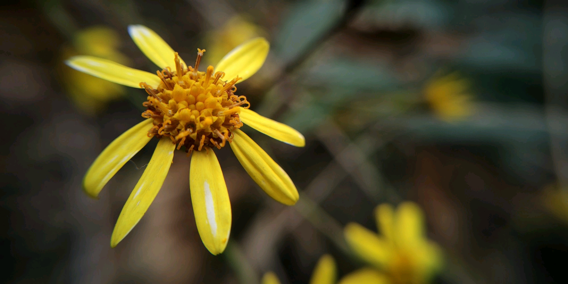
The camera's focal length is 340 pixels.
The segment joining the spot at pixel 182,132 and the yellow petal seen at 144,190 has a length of 7 millimetres.
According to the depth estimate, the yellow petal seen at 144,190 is 34 millimetres from the camera.
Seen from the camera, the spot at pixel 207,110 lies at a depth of 38 millimetres.
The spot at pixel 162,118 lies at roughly 38 millimetres from the camera.
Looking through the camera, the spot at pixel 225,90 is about 40 millimetres away.
